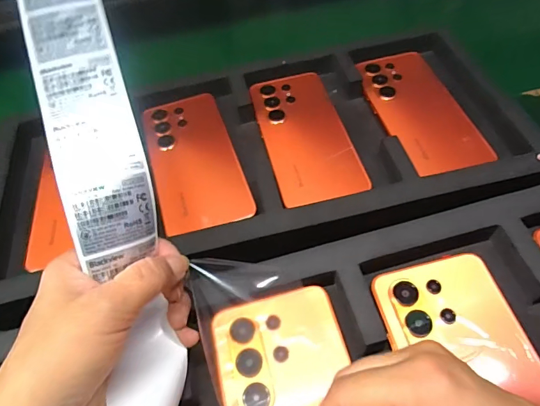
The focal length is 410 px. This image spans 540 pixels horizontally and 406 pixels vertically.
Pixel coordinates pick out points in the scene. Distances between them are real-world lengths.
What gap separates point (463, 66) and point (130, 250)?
37.0cm

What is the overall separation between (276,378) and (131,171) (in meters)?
0.144

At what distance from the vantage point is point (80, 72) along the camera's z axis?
0.226 metres

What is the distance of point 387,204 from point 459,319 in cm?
10.6

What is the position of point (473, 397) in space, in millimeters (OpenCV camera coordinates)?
(82, 78, 161)

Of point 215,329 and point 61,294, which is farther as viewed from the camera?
point 215,329

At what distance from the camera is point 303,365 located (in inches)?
9.54

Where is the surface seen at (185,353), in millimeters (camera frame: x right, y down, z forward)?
(-47, 84, 228)

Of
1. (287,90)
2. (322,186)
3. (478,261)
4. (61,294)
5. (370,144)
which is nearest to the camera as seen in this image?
(61,294)

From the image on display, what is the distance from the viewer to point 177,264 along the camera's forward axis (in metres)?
0.223

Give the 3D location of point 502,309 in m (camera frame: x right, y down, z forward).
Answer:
(0.144, 0.066, 0.247)

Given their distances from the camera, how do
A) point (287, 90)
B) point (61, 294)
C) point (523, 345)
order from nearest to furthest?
point (61, 294) < point (523, 345) < point (287, 90)

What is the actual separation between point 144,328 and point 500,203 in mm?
246

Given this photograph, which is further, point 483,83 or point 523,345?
point 483,83

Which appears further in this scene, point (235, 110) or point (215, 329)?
point (235, 110)

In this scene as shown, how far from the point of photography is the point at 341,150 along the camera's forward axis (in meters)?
0.370

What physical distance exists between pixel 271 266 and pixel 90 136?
0.435 feet

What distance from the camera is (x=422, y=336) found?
0.804 ft

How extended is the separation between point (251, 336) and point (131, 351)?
0.071m

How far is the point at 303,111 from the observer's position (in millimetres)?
403

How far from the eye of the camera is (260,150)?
381 millimetres

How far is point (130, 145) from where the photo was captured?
0.219m

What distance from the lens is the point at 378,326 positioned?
242mm
